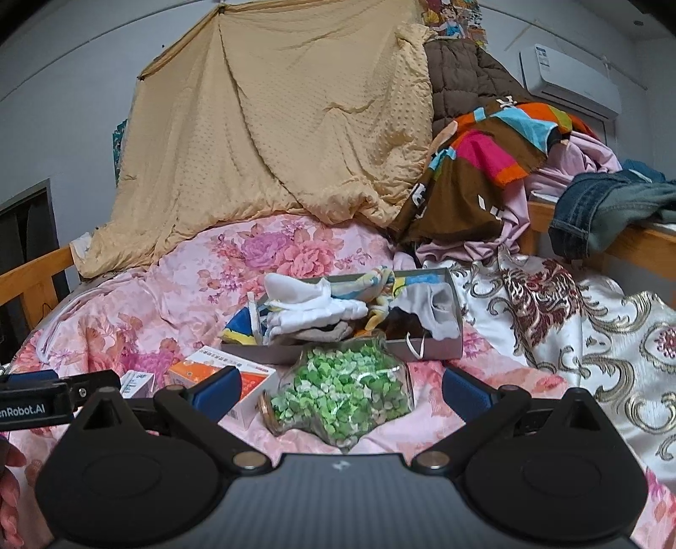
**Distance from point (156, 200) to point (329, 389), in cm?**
93.7cm or so.

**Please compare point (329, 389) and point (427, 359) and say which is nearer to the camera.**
Point (329, 389) is in front.

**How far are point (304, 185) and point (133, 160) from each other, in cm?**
74.3cm

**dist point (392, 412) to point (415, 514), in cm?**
About 27.8cm.

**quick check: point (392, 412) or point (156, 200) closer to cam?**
point (392, 412)

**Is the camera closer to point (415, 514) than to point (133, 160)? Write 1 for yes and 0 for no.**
1

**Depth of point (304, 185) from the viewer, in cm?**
Close to 82.8cm.

